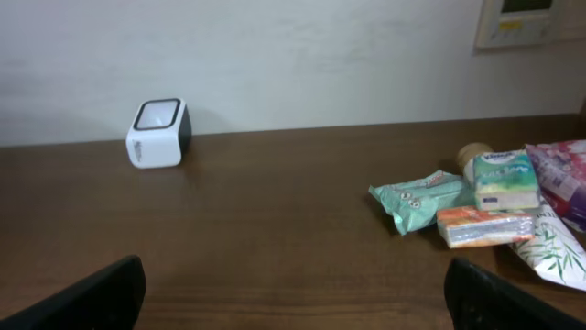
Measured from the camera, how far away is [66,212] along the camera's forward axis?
0.427m

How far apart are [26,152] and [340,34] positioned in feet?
2.258

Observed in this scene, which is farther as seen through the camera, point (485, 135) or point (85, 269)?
point (485, 135)

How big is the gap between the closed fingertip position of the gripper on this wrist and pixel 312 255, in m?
0.240

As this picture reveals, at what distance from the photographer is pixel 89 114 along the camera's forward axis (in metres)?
0.619

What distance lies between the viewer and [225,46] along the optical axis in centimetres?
55.3

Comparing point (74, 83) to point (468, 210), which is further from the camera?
point (74, 83)

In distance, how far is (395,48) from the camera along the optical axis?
1.791 feet

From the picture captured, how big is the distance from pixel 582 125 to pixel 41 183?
0.974 metres

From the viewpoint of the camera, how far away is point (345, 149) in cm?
53.0

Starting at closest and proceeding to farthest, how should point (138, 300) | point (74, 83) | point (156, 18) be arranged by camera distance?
point (138, 300) → point (156, 18) → point (74, 83)

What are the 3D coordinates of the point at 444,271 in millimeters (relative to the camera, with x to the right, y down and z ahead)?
(153, 107, 292)

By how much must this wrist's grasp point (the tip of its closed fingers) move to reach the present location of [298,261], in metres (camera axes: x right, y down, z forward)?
(0.009, 0.070, 0.223)

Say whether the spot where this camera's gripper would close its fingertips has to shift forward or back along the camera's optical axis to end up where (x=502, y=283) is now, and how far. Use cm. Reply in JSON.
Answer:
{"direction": "back", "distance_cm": 2.2}

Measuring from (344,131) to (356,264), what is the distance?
0.337 metres

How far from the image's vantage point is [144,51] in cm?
55.8

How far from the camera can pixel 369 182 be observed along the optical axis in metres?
0.436

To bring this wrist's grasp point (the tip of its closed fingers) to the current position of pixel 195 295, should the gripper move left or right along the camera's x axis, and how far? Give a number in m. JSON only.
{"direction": "left", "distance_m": 0.093}

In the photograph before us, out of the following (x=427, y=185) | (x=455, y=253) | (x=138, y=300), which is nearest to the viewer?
(x=138, y=300)

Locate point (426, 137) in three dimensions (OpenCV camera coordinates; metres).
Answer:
(0.251, -0.048, 0.547)

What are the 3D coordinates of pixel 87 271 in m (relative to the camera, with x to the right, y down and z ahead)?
(-0.224, 0.119, 0.325)

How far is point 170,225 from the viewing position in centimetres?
38.5

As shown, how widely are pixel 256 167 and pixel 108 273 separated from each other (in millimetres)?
420

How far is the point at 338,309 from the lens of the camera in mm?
266

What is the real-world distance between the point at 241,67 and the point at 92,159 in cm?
33.8

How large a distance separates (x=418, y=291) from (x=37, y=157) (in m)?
0.726

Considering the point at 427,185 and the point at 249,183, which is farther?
the point at 249,183
